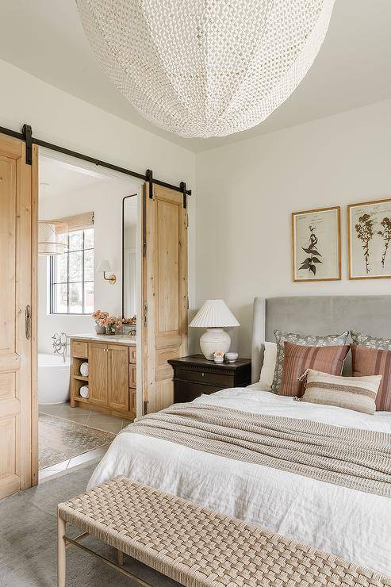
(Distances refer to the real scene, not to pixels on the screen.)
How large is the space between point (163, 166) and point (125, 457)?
2.91 metres

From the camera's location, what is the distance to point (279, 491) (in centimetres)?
161

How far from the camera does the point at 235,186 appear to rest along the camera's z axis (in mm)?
4184

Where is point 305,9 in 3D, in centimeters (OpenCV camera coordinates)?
(31, -80, 117)

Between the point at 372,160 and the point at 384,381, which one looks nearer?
the point at 384,381

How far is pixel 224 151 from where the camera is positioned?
4.27m

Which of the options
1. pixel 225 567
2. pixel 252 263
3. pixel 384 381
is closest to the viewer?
pixel 225 567

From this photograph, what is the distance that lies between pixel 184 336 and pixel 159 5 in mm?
3389

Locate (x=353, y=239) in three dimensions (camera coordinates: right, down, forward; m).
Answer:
(1.31, -0.44, 3.45)

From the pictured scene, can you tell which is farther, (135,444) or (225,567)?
(135,444)

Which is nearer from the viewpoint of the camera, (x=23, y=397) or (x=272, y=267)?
(x=23, y=397)

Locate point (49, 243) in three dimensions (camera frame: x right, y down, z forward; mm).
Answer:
(-1849, -628, 5266)

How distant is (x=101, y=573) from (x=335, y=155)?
3.41m

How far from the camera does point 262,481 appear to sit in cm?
166

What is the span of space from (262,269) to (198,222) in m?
0.93

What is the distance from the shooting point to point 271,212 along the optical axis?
155 inches

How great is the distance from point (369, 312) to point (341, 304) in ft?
0.74

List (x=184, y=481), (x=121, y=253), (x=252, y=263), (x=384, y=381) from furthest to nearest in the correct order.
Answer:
(x=121, y=253) > (x=252, y=263) > (x=384, y=381) > (x=184, y=481)

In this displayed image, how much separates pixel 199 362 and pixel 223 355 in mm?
227

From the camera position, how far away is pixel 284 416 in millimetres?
2330

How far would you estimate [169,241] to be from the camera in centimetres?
411

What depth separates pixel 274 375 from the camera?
3176 mm

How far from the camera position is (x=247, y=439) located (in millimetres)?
1959
